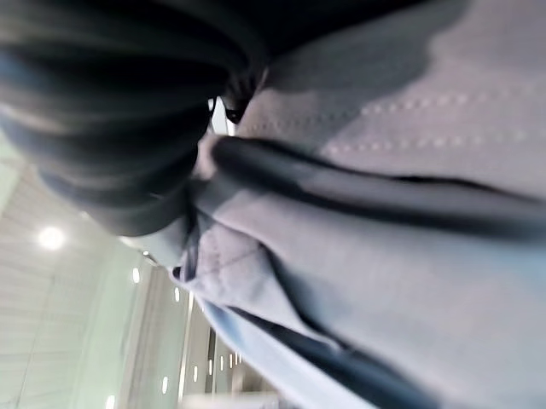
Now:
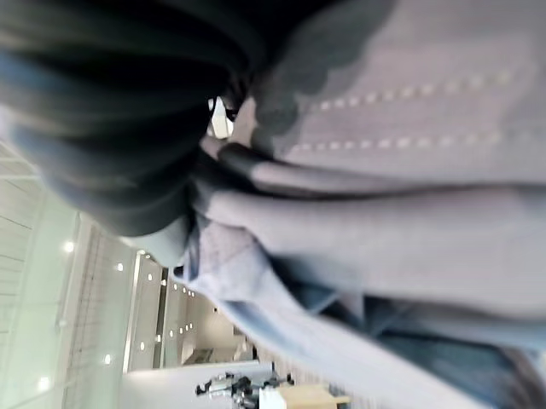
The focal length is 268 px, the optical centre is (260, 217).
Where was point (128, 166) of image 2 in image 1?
on the gripper
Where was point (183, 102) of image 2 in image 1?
on the gripper
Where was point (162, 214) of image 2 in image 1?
on the gripper
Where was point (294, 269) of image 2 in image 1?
on the gripper
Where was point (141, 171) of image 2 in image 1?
on the gripper
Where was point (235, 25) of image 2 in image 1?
on the gripper
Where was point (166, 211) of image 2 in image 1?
on the gripper
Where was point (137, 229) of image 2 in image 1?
on the gripper
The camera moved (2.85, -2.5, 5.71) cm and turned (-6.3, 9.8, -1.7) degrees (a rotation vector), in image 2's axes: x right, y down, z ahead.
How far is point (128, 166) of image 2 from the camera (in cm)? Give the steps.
Match in image 1: it moves with the camera, so can't triangulate
Estimated depth ~ 7.0 cm
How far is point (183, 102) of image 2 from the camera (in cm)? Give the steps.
Match in image 1: it moves with the camera, so can't triangulate
Estimated depth ~ 6.6 cm
